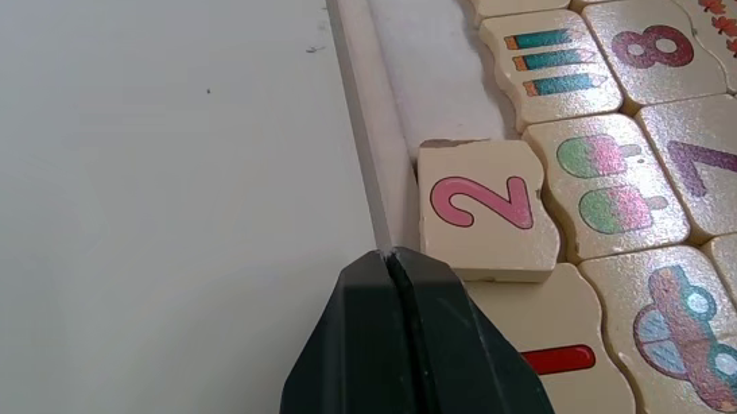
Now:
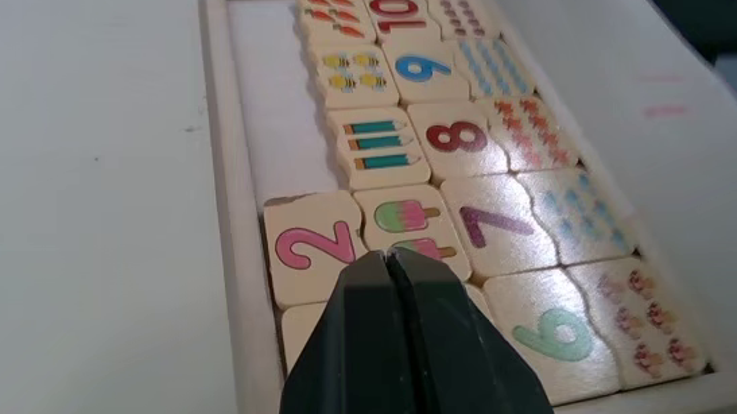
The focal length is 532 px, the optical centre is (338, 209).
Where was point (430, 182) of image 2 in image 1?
[624, 110]
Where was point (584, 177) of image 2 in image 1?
out of view
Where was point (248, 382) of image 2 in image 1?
hidden
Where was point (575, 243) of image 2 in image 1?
out of view
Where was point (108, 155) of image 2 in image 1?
[221, 87]
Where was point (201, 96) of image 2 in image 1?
[321, 7]
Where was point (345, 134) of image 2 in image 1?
[508, 49]
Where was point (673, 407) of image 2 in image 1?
out of view
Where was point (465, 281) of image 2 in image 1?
[684, 241]
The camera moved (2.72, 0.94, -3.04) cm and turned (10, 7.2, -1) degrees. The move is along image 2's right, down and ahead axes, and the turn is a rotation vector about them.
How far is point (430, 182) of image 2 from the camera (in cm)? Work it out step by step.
In image 1: (624, 110)
Lens distortion: small
With the camera's turn undone = (624, 110) rotated by (-10, -7.2, 1) degrees = (540, 211)
Disparity in x = 540 - 430 = 110 px
Pixels from centre = 540 - 338 = 202 px
Depth = (focal length × move right - pixels from centre × move ahead) / disparity = (532 × 2.72 - 202 × (-3.04)) / 110 = (1447.04 - (-614.08)) / 110 = 2061.12 / 110 = 18.7 cm
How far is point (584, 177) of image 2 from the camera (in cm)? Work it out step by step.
In image 1: out of view, so can't triangulate
Depth ≈ 19.2 cm
